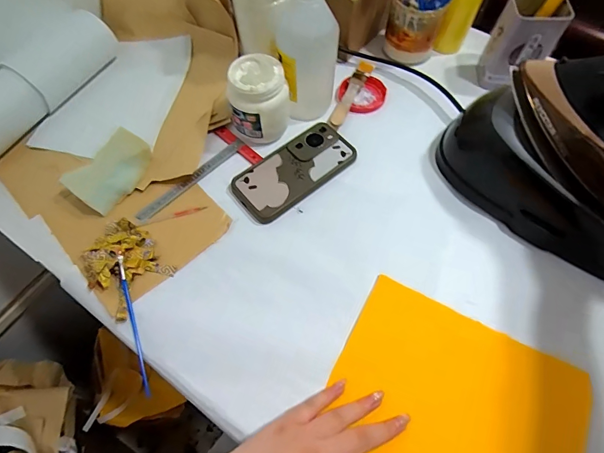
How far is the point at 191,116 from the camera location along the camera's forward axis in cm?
51.4

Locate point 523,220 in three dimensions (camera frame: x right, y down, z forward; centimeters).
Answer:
(26.0, -0.7, 43.2)

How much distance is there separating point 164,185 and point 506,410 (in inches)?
17.97

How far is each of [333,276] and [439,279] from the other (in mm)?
123

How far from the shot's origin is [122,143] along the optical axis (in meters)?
0.452

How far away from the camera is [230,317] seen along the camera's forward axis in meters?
0.397

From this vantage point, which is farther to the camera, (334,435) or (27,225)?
(27,225)

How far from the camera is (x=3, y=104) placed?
1.550 ft

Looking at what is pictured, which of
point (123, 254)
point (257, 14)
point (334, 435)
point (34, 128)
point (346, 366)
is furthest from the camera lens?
point (34, 128)

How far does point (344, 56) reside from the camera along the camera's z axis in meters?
0.578

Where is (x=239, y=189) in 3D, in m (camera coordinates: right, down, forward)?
(-0.079, -0.047, 0.467)

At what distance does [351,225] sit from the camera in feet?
1.498

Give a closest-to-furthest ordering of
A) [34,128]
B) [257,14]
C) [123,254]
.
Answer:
1. [123,254]
2. [257,14]
3. [34,128]

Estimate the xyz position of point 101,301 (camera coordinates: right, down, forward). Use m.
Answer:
(-0.221, 0.082, 0.404)

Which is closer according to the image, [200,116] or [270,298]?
[270,298]

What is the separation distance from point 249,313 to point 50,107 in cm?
41.8

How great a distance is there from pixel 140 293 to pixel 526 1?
621 millimetres

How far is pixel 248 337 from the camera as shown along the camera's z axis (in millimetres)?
392

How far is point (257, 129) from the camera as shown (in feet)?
1.554

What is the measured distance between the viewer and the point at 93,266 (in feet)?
1.315

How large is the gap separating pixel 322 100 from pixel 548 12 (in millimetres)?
324

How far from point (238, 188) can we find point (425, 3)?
0.396 m
